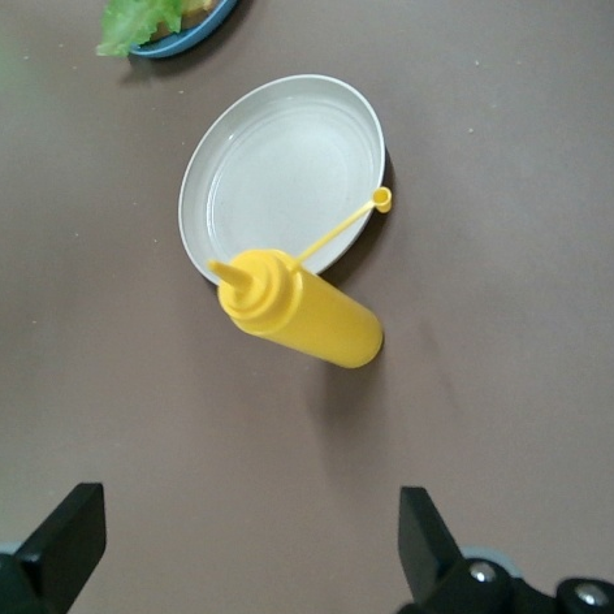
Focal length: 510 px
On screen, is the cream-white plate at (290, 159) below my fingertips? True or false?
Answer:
False
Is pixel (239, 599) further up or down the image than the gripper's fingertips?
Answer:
Down
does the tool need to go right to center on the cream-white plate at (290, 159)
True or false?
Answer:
True
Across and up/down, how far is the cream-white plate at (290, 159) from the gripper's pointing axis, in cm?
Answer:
Right: 1.5 cm, then up: 16.2 cm
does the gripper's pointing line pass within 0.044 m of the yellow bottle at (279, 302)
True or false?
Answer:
False
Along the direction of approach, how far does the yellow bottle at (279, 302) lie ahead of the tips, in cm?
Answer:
About 8.7 cm
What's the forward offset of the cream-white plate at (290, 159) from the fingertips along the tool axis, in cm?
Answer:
About 29.8 cm
